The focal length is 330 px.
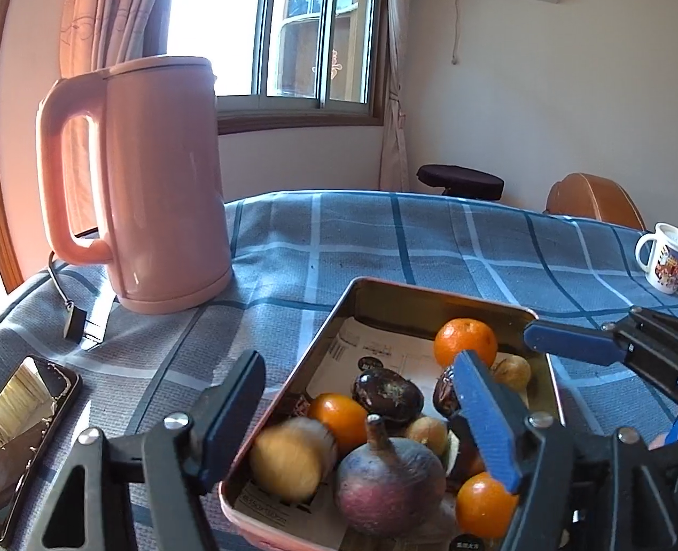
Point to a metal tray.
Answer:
(322, 348)

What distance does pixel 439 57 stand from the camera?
6.810 feet

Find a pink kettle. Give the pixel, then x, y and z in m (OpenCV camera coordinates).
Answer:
(153,203), at (-0.161, -0.061, 0.245)

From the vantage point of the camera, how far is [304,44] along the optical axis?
145.2 centimetres

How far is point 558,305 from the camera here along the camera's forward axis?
0.314m

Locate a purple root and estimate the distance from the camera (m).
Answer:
(388, 481), 0.112 m

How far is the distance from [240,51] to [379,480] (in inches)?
59.82

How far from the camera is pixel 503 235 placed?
41.3 centimetres

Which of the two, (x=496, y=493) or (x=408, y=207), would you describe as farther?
(x=408, y=207)

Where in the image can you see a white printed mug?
(666, 256)

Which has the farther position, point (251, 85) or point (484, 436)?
point (251, 85)

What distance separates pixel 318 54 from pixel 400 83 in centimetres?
83.3

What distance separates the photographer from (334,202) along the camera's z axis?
16.50 inches

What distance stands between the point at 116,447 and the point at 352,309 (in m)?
0.216

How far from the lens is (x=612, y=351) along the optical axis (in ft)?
0.382

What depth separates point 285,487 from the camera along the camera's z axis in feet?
0.398

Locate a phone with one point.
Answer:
(14, 444)

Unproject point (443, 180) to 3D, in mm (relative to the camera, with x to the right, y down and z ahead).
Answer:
(668, -611, 1972)

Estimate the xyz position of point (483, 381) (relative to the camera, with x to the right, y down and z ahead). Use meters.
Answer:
(0.046, 0.034, 0.093)

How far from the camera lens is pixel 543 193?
6.980 feet

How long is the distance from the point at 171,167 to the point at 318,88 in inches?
67.52

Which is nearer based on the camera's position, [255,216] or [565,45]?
[255,216]
